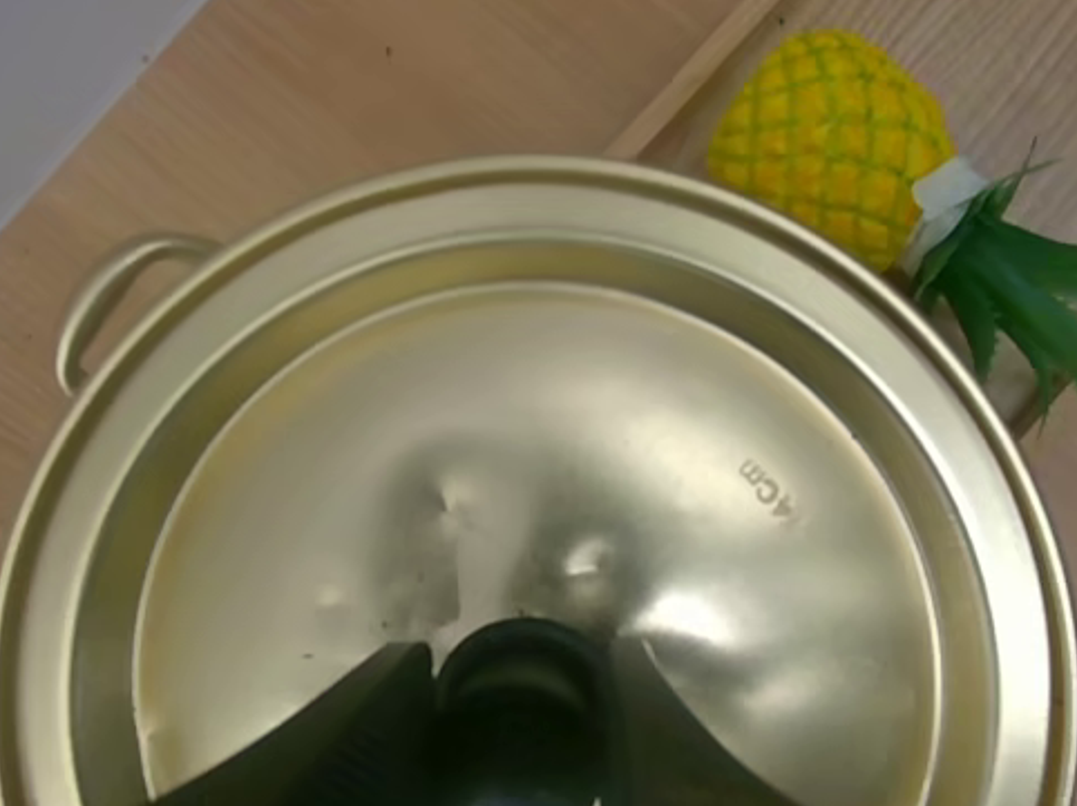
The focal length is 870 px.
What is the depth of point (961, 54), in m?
0.281
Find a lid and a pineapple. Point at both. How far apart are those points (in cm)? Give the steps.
Lid: pixel (597, 398), depth ~ 14.3 cm
Pineapple: pixel (832, 135), depth ~ 22.3 cm
Offset across the image ~ 9.5 cm
Depth offset = 22.3 - 14.3 = 8.0 cm
Straight-line distance = sqrt(offset across the image**2 + depth offset**2) = sqrt(9.5**2 + 8.0**2) = 12.4 cm
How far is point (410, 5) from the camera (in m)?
0.295
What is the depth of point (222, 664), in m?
0.145
